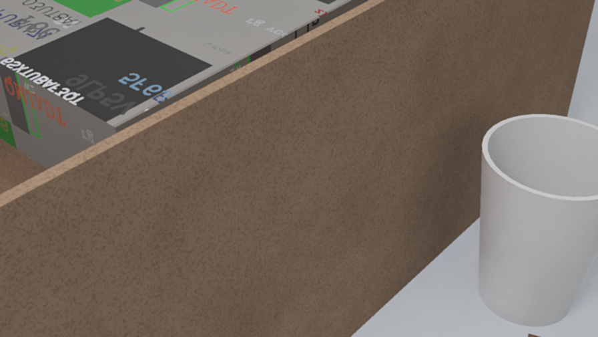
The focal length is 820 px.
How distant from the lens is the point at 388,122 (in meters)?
0.432

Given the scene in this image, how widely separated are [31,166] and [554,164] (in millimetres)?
390

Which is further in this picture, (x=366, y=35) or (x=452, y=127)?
(x=452, y=127)

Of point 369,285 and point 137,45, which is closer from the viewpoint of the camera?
point 137,45

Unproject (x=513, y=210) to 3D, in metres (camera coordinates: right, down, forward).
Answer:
(0.120, 0.024, 0.460)

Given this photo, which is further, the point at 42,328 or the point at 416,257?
the point at 416,257

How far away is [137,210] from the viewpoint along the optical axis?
0.306m

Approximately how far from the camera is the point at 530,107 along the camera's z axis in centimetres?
59.1

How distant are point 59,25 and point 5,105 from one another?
0.055m

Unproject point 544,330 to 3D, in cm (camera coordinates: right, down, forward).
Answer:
(15.3, 10.1, 51.1)

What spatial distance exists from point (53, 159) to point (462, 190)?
26.8cm

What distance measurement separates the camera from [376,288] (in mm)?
507

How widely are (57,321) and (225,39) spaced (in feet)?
0.681

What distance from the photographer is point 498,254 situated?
49.0 centimetres

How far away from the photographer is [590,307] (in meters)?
0.528

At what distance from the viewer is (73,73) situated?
0.425m

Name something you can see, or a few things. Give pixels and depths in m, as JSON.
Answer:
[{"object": "cup", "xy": [534, 225], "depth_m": 0.457}]

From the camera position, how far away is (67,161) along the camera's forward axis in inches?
10.83
